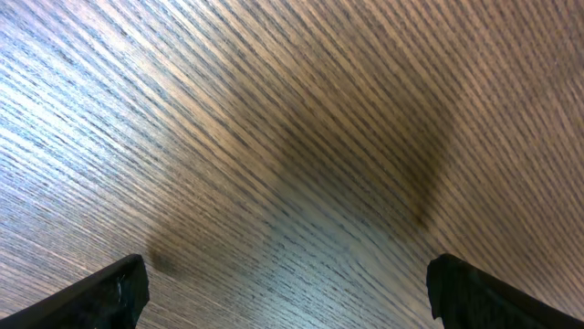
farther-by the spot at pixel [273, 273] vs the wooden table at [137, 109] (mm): 26
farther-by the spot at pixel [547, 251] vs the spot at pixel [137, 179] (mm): 22
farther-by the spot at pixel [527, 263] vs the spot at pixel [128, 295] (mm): 32
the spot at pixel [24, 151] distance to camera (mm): 87
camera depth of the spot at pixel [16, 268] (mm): 103
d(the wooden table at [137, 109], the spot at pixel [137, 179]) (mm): 23
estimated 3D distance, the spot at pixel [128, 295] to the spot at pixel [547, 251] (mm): 149
